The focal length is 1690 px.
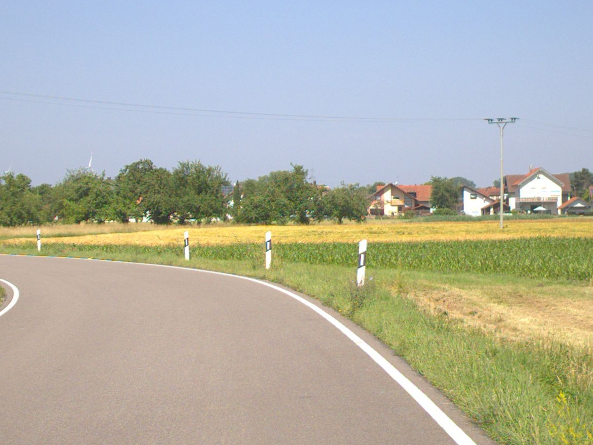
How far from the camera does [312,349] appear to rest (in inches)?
743

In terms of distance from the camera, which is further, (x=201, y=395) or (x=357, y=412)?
(x=201, y=395)

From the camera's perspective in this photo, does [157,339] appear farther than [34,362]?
Yes

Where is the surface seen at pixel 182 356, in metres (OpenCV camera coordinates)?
(-1.26, 1.47, 18.62)

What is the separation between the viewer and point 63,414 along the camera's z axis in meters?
13.3

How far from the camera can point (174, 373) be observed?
16461 mm

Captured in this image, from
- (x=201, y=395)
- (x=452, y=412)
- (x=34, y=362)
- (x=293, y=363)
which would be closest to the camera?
(x=452, y=412)

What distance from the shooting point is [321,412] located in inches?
504

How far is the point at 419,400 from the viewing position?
528 inches

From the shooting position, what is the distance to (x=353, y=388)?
14.4 metres

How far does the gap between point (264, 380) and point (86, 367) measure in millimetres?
2943

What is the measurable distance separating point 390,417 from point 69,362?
277 inches

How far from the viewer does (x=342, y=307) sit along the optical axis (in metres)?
26.2

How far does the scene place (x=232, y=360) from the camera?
17766mm

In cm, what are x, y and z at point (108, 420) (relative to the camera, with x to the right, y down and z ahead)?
(-142, 149, 1271)

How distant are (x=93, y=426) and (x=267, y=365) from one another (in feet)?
16.0

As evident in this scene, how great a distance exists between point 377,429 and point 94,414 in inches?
98.6

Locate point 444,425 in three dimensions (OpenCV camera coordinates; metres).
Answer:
(1.03, 1.41, 11.77)

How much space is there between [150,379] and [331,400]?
2929 mm

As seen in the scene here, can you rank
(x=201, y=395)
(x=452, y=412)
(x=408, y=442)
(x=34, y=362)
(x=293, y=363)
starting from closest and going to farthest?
(x=408, y=442) < (x=452, y=412) < (x=201, y=395) < (x=293, y=363) < (x=34, y=362)

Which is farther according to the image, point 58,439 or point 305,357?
point 305,357

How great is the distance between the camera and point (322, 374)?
15.8 meters

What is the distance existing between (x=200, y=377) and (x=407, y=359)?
8.05ft
